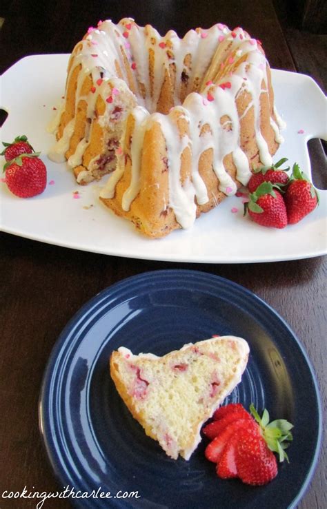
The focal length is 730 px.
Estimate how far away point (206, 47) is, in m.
0.766
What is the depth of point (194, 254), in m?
0.643
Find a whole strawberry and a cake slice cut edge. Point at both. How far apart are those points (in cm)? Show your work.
Whole strawberry: at (299, 197), depth: about 66.7 cm
Cake slice cut edge: at (179, 388), depth: about 53.8 cm
Gap across the image: about 19.0 cm
Depth gap = 66.7 - 53.8 = 12.9 cm
Straight-line distance = sqrt(gap across the image^2 + depth gap^2) = sqrt(19.0^2 + 12.9^2) = 23.0 cm
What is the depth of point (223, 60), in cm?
75.4
